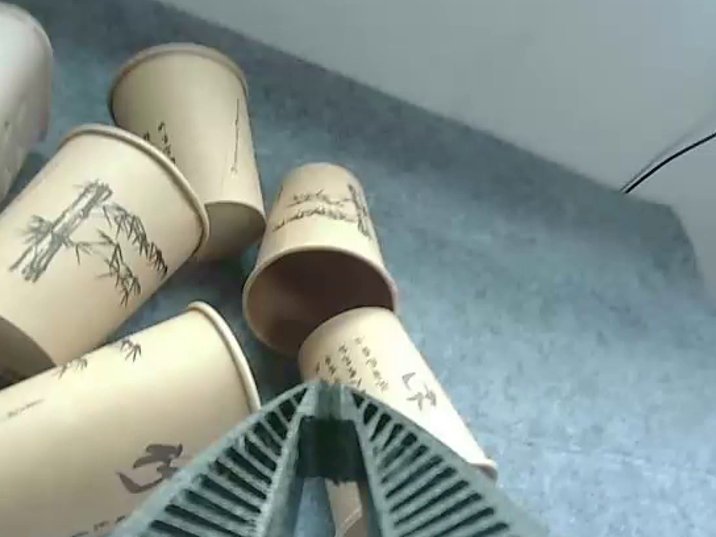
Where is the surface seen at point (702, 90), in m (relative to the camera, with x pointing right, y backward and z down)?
(0.335, -0.581, -0.174)

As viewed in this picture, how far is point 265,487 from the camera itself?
0.312 feet

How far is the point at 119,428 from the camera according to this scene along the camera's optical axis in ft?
0.711

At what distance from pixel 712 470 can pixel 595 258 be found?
19.4cm

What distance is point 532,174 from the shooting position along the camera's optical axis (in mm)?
579

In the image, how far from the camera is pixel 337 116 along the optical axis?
0.490 m

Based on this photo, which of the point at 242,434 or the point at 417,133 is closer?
the point at 242,434

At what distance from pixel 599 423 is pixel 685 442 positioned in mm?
87

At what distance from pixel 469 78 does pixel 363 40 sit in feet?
0.351

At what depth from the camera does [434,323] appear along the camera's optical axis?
1.284ft

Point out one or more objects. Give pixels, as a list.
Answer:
- paper cup (388,363)

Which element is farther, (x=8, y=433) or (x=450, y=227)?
(x=450, y=227)

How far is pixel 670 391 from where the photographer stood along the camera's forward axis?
46.8 centimetres

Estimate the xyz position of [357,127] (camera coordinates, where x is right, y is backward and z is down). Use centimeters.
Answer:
(-0.1, -49.3, -11.7)

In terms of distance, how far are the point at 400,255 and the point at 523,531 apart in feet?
1.106

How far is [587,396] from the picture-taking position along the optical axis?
1.356ft

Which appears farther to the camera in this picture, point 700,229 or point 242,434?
point 700,229

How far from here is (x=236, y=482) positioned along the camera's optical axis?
0.096 metres
